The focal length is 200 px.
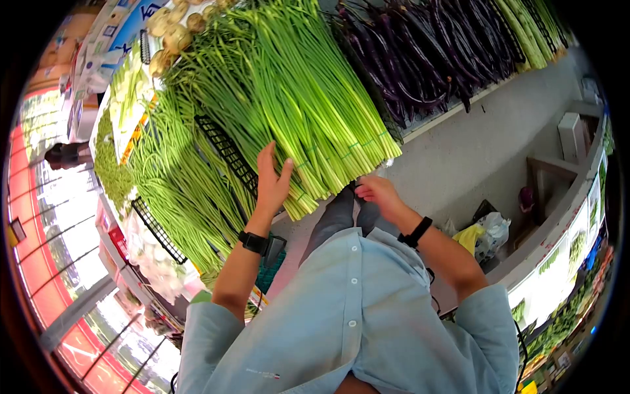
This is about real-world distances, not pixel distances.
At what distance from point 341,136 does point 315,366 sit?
0.497 metres

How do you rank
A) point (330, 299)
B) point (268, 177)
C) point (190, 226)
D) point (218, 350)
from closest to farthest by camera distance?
point (218, 350), point (330, 299), point (268, 177), point (190, 226)

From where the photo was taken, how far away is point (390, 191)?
0.438m

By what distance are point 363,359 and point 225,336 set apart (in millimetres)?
199

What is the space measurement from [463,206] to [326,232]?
1175 millimetres

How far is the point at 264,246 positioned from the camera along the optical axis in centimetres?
42.1

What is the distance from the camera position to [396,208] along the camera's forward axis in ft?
1.342

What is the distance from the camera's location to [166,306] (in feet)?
4.521

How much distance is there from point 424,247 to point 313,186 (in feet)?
0.989

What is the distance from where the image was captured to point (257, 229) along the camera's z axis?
1.341ft

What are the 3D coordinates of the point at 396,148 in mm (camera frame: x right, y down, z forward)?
(224, -139, 503)

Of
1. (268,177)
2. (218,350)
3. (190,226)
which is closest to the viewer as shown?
(218,350)

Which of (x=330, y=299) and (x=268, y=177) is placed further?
(x=268, y=177)

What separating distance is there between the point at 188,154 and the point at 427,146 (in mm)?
1361

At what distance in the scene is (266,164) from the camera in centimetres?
41.7

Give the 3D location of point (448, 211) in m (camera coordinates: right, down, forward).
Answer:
(0.989, 0.083, 1.247)

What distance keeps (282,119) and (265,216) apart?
9.63 inches

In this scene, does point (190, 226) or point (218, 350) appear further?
point (190, 226)

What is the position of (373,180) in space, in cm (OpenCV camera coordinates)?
(14.2, -4.7, 46.5)

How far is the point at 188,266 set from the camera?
873 millimetres

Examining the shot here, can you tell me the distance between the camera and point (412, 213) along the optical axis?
403mm

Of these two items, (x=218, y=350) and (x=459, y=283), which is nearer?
(x=218, y=350)

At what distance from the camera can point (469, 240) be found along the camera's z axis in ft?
2.947
